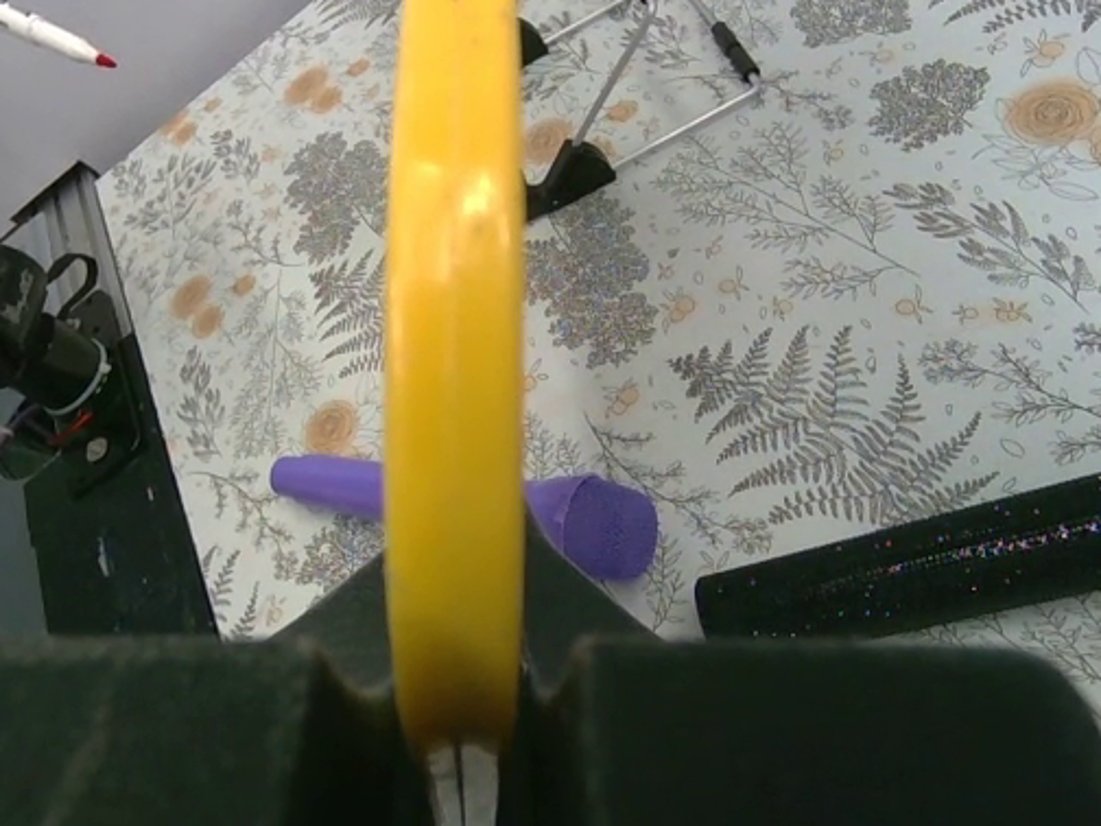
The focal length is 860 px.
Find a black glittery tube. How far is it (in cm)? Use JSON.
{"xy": [1088, 534], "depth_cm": 29.6}
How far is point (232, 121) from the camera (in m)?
0.78
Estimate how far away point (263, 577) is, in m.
0.50
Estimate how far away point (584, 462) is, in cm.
44.4
